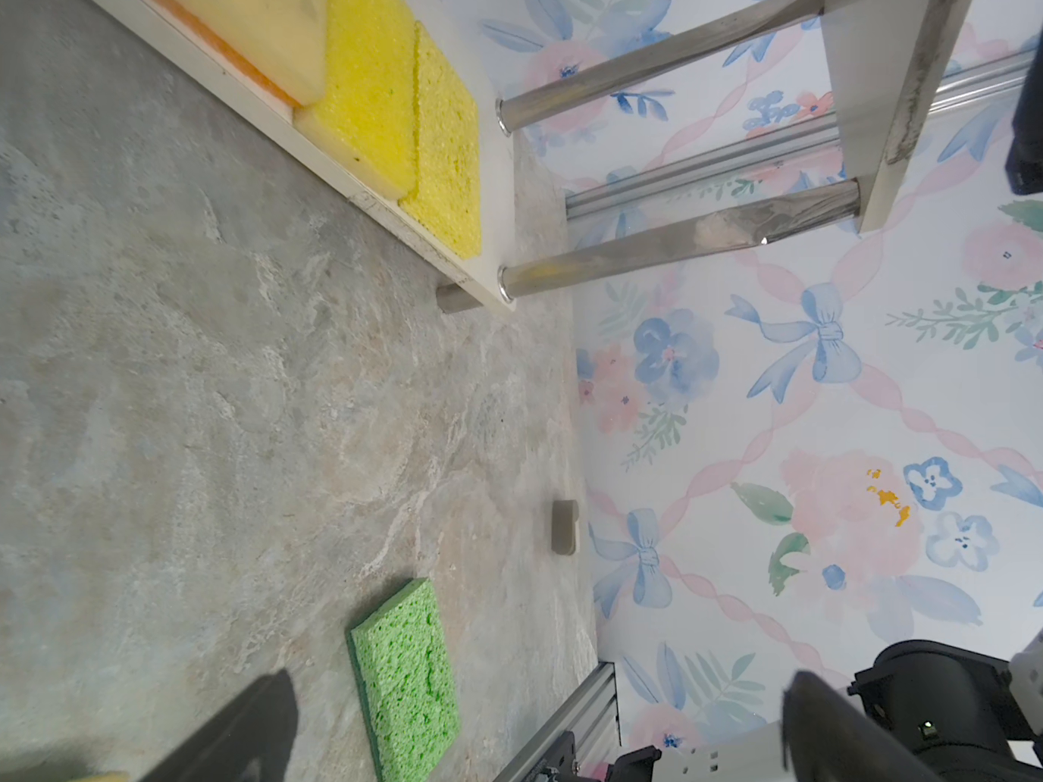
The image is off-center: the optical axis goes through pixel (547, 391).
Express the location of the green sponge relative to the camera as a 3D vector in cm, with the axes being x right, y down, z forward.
(-9.2, 15.3, 34.2)
